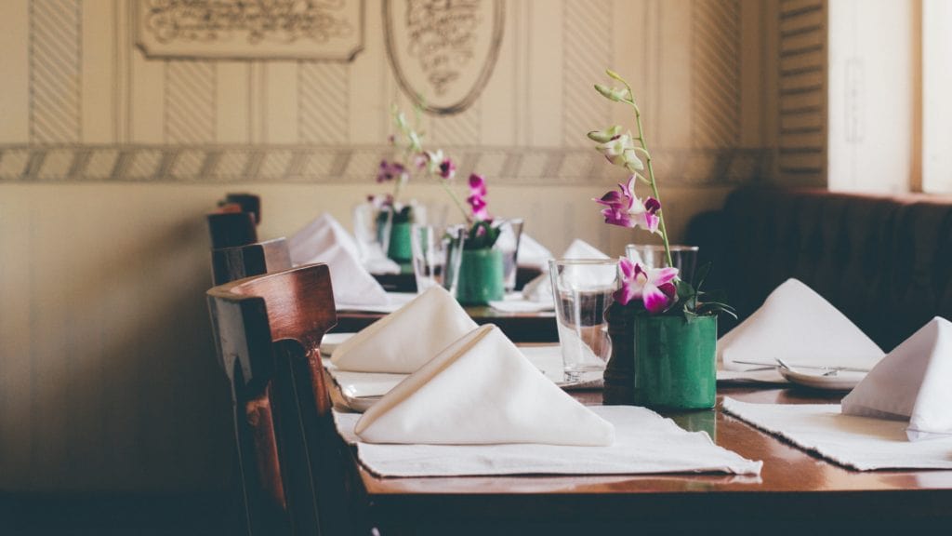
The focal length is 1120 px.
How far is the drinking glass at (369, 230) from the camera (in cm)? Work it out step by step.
Endpoints: (361, 202), (372, 263)
Real span ≈ 20.8 cm
Apparent span = √((372 − 361)² + (263 − 202)²) = 62 px
Depth = focal length × real span ÷ apparent span = 1120 × 20.8 ÷ 62 = 375.7 cm
